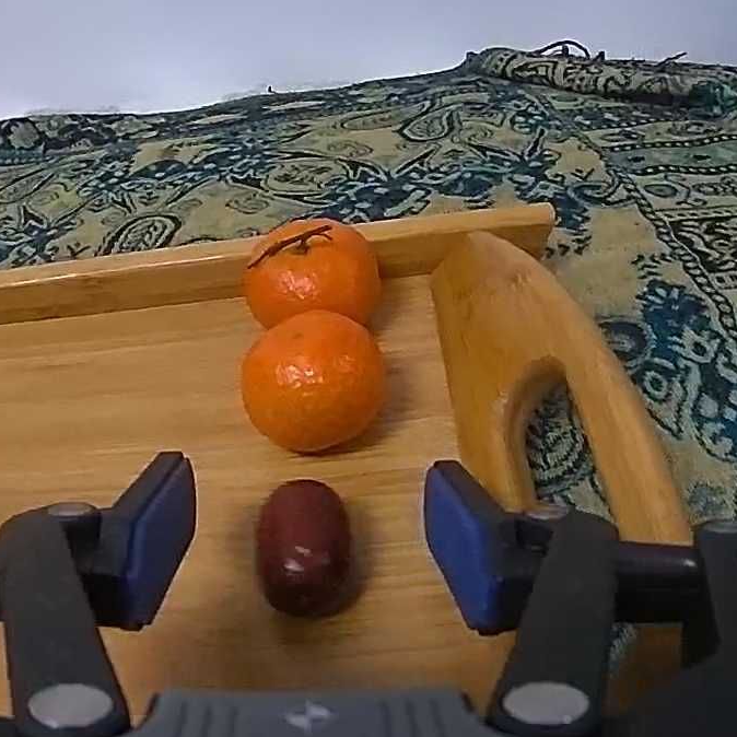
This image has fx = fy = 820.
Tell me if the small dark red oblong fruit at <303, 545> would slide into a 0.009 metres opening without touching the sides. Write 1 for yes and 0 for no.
0
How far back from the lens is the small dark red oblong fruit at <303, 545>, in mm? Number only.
160
